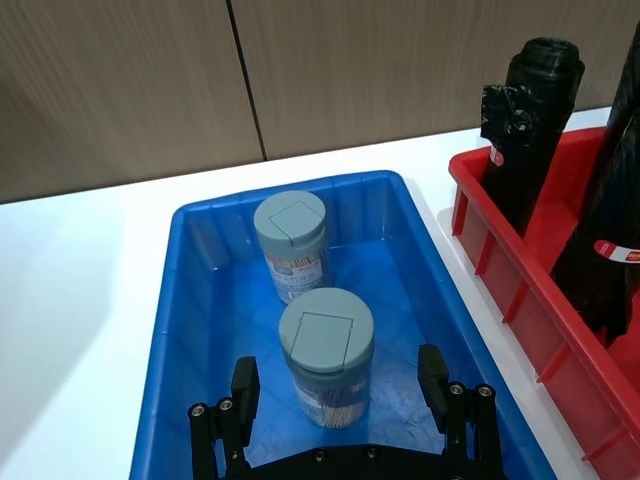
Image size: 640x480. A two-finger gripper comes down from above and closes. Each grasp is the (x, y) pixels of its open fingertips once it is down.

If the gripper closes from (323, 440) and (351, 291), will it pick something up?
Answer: Yes

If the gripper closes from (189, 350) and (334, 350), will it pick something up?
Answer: No

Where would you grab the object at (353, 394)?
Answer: [[266, 360], [392, 347]]

